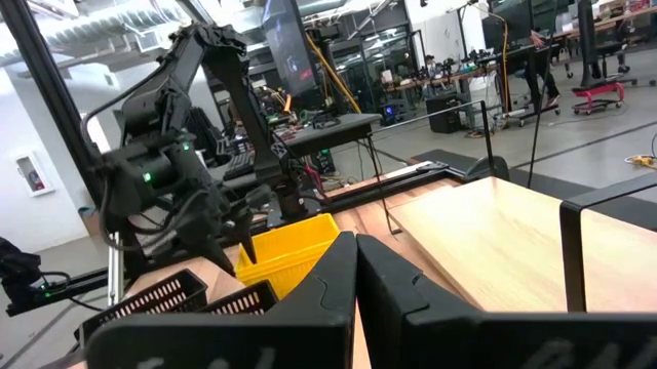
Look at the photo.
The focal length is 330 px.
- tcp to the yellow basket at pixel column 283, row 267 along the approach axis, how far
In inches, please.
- about 11.6 in
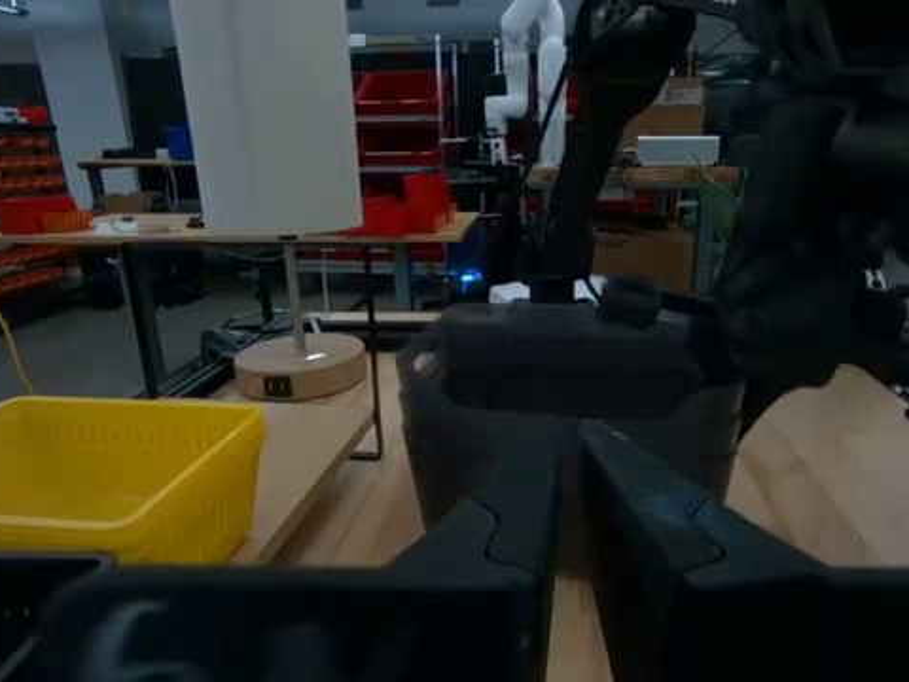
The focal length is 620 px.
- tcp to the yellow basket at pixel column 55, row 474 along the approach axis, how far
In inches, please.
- about 8.0 in
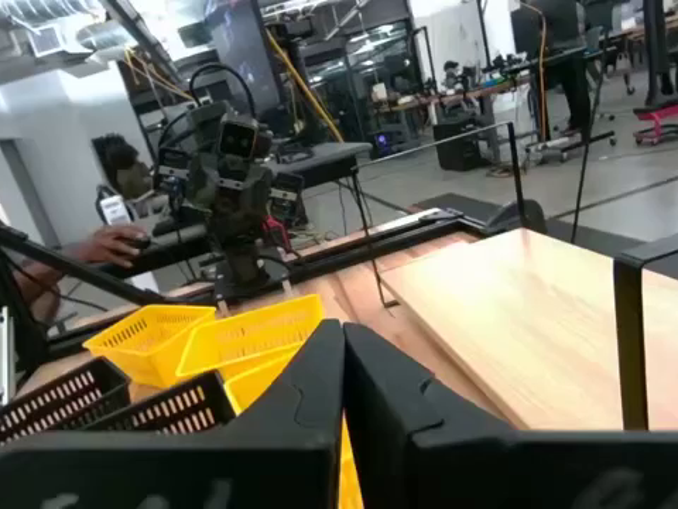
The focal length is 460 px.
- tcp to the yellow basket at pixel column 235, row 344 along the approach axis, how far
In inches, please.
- about 13.7 in
